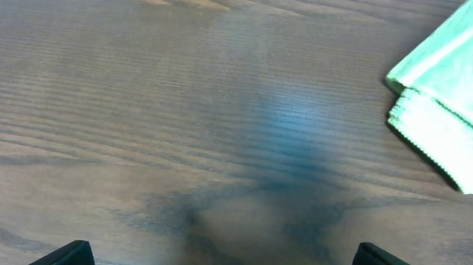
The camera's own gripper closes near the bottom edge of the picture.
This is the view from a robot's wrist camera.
**State the gripper-frame displacement from the fingertips to the cloth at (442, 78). [cm] Use a full sentence.**
The displacement from the fingertips to the cloth in the end-effector frame is 18.3 centimeters right, 2.9 centimeters up and 16.4 centimeters forward.

